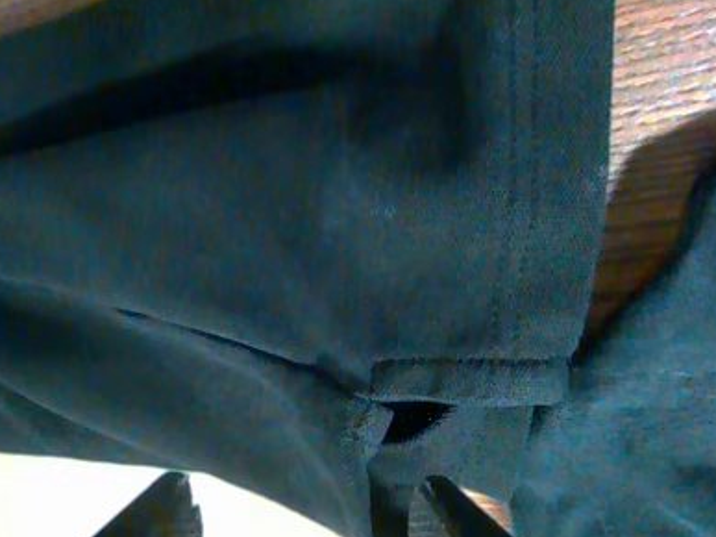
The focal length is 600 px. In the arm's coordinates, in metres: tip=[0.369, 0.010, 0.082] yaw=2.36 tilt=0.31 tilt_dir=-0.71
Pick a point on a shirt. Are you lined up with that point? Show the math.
Shirt: at (271, 232)
Where the gripper would land: (385, 312)
Offset right in the image ≈ -0.034 m
Offset up in the image ≈ 0.016 m
Image right, in the arm's axes = (cos(yaw), sin(yaw)) = (cos(2.36), sin(2.36)) = (-0.710, 0.704)
Image up, in the arm's axes = (-sin(yaw), cos(yaw)) = (-0.704, -0.710)
Move = offset right * image right + offset up * image up = -0.034 * (-0.710, 0.704) + 0.016 * (-0.704, -0.710) = (0.013, -0.035) m
Target = tip + move = (0.369, 0.010) + (0.013, -0.035) = (0.382, -0.025) m
Distance to move = sqrt(0.013^2 + (-0.035)^2) = 0.037 m
Lined up (within 0.02 m)? 0.037 >= 0.02, so no
